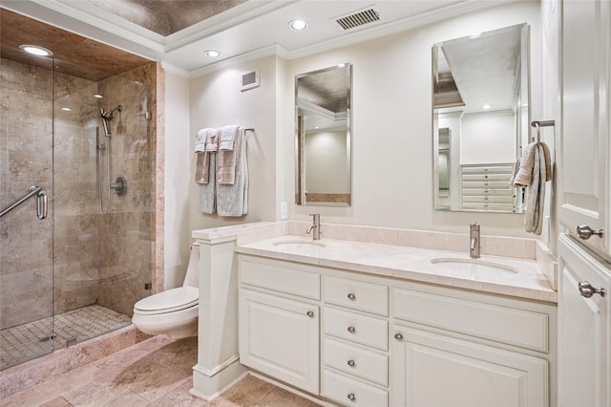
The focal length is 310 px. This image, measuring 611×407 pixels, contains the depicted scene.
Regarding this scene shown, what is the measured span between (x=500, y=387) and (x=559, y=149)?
908 mm

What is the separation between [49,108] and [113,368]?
2180 millimetres

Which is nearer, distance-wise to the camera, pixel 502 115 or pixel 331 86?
pixel 502 115

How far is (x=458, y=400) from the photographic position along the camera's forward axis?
1271 millimetres

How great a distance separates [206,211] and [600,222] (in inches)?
96.8

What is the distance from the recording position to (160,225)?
2.65 m

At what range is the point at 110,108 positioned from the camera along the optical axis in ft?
9.23

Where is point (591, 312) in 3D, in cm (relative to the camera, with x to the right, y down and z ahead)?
(63, 24, 68)

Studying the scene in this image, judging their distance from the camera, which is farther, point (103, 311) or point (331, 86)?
point (103, 311)

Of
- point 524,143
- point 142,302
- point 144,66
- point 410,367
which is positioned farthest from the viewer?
point 144,66

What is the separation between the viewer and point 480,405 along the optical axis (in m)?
1.23

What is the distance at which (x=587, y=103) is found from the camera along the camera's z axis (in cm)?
71

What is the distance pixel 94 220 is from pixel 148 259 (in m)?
0.70

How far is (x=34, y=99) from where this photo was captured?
2.58 meters

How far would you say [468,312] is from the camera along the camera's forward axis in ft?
4.09

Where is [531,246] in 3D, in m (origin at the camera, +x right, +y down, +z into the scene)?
(1.17, 0.22, 1.60)

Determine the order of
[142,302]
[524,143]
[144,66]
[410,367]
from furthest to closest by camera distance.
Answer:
[144,66] → [142,302] → [524,143] → [410,367]

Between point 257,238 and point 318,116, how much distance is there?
1.01 metres

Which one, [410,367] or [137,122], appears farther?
[137,122]

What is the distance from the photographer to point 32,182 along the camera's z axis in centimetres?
253

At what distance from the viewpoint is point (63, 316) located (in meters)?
2.61

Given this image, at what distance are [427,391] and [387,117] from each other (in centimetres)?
153

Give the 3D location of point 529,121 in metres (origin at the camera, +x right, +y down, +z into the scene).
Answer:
(1.16, -0.42, 1.61)
